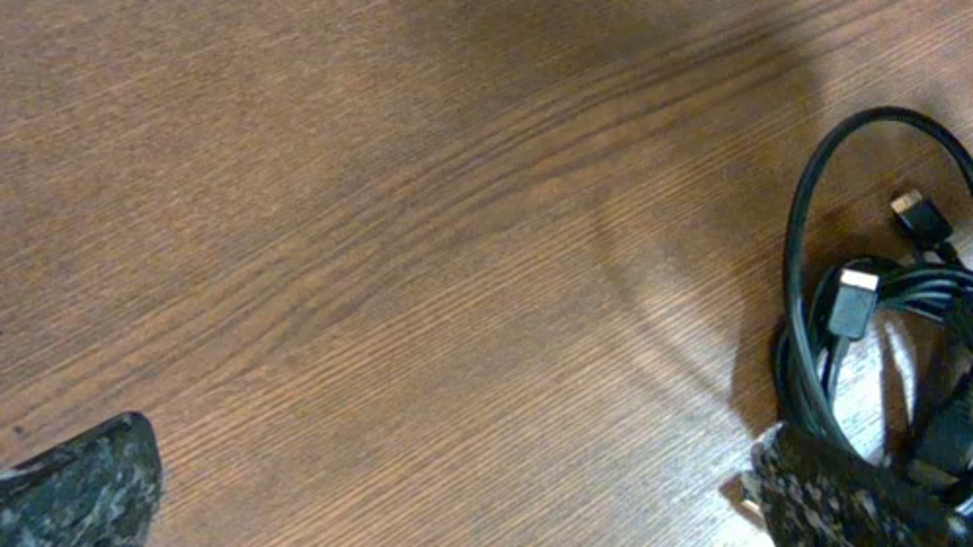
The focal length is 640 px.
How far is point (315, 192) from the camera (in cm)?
24.4
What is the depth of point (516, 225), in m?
0.259
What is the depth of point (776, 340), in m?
0.273
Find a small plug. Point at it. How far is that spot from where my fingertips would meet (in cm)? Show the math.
Where the fingertips would meet: pixel (467, 454), depth ≈ 9.5 cm
Small plug: pixel (852, 309), depth ≈ 24.8 cm
Ahead = object depth − fingertip depth = 24.8 − 9.5 = 15.3 cm
Right of the fingertips ≈ 15.0 cm
Down from the fingertips ≈ -0.2 cm
Straight-line distance = √(ahead² + right² + down²) = √(15.3² + 15.0² + (-0.2)²) = 21.4 cm
